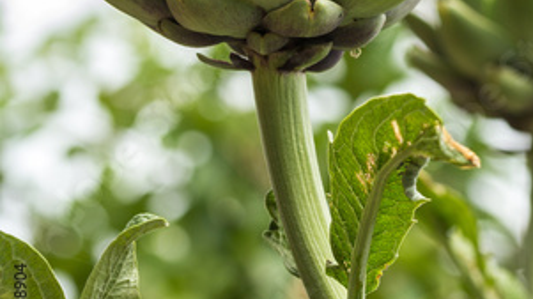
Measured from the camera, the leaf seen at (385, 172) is 42.0 cm away.
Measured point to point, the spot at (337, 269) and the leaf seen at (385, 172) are 2.9 cm apart.
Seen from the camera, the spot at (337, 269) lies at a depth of 42.3 cm.
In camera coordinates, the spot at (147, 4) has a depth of 42.8 cm.
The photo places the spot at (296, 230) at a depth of 42.9 cm.
